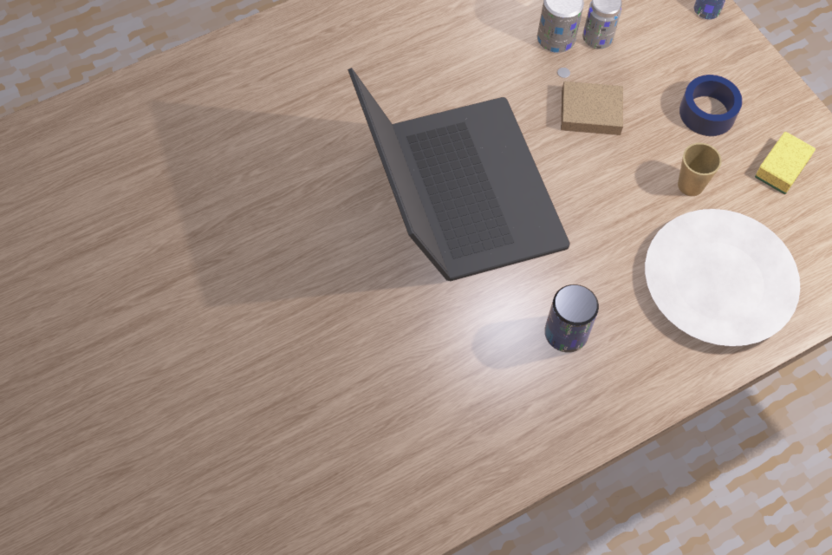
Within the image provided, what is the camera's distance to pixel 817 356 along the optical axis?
9.545 ft

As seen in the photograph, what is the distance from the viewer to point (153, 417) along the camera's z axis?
191.8cm

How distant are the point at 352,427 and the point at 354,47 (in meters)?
0.763

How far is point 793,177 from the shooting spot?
2.132 meters

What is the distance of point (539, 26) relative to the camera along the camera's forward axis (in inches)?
89.31

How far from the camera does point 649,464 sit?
2.766 m

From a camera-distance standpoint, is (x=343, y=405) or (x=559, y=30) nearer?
(x=343, y=405)

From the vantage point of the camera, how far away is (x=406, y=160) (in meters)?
2.149

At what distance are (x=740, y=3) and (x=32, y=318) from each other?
2275 mm

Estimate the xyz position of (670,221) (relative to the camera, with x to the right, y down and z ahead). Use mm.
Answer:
(442, -97, 2096)

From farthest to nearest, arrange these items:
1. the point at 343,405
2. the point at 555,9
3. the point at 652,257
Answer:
the point at 555,9 → the point at 652,257 → the point at 343,405

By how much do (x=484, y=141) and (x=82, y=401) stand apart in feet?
2.723

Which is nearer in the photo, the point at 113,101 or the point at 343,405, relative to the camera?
the point at 343,405

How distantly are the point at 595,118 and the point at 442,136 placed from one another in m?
0.281

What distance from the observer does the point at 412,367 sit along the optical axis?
197.5 centimetres

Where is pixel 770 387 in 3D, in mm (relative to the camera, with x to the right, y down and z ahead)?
(842, 261, 2867)

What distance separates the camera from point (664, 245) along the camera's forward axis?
208.1 centimetres
